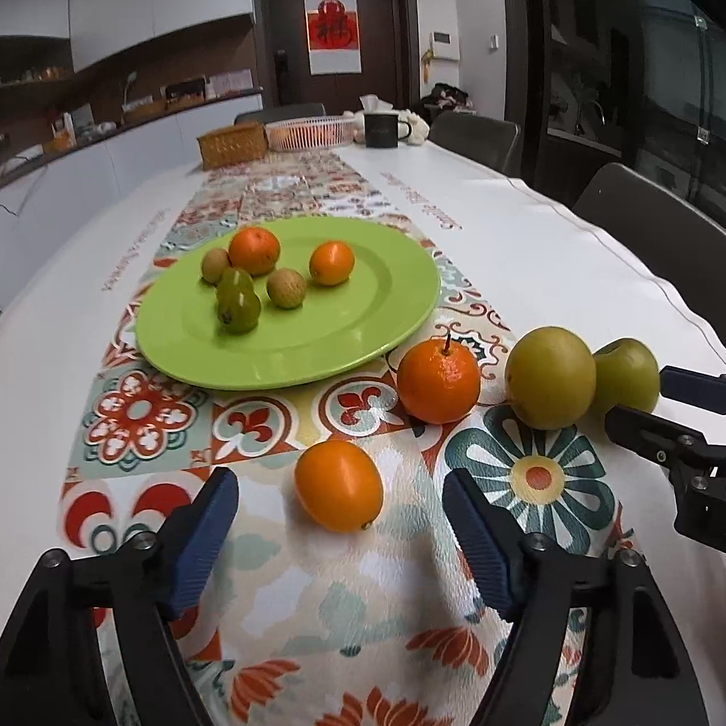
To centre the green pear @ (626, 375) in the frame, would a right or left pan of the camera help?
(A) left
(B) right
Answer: B
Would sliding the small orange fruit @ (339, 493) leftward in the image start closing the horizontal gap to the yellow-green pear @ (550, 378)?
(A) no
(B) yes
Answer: A
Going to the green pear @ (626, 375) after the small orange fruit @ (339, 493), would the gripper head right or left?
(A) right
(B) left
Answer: A
